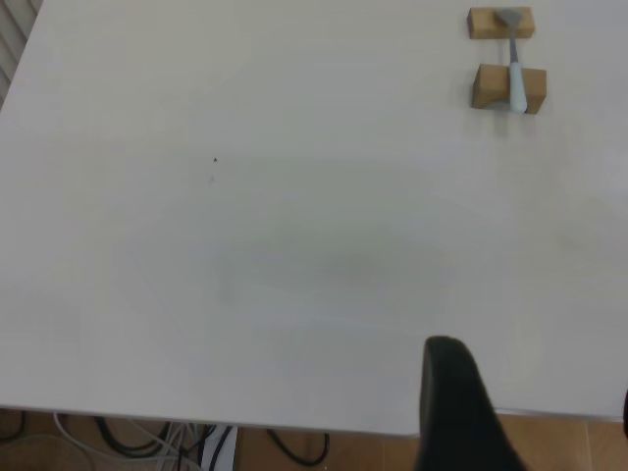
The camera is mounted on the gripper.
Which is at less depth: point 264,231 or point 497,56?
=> Point 264,231
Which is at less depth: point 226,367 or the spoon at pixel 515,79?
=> Point 226,367
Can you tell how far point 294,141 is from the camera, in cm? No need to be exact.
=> About 57 cm
